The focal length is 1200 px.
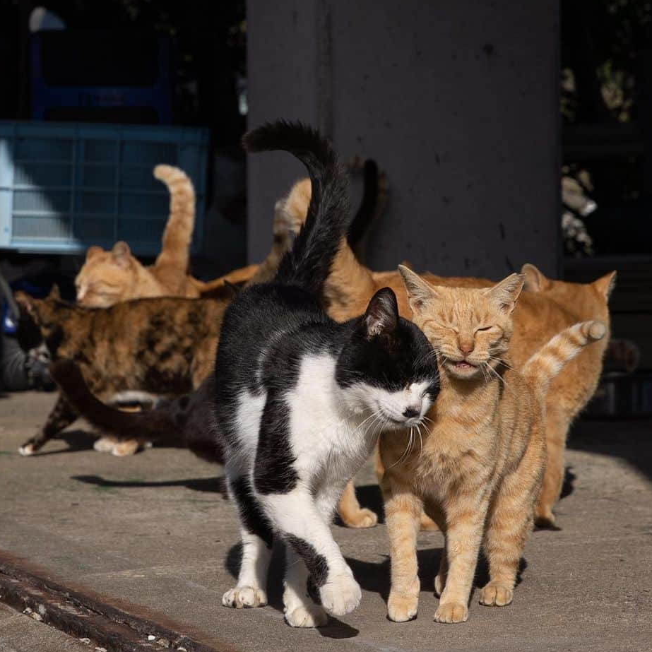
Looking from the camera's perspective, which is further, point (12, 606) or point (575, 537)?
point (575, 537)

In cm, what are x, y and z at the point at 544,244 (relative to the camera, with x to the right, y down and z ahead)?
(121, -45, 664)

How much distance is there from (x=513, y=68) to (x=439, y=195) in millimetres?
840

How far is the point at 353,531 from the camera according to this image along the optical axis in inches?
165

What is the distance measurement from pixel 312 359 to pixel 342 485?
14.1 inches

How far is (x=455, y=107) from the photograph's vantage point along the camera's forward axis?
6532 millimetres

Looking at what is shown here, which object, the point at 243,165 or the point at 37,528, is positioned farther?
the point at 243,165

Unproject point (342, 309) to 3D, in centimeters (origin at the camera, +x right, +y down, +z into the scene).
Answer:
(6, -6, 430)

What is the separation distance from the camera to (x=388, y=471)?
10.4 ft

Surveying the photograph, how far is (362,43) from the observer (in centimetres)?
651

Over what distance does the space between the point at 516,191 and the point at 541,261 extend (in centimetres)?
41

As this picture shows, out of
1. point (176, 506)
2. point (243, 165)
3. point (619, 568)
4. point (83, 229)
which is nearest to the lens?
point (619, 568)

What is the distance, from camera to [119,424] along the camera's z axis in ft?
15.9

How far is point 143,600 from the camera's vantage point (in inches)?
126

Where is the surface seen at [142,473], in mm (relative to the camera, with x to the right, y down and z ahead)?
(-809, 650, 5323)

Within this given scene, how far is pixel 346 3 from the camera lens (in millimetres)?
6503

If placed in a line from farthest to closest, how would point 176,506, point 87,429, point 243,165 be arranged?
point 243,165
point 87,429
point 176,506

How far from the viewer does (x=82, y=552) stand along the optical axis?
147 inches

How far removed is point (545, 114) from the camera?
6.70 m

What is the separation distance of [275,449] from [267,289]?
68 cm

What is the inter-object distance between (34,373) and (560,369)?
5.06 metres

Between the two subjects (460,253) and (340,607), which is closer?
(340,607)

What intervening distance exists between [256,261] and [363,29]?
57.1 inches
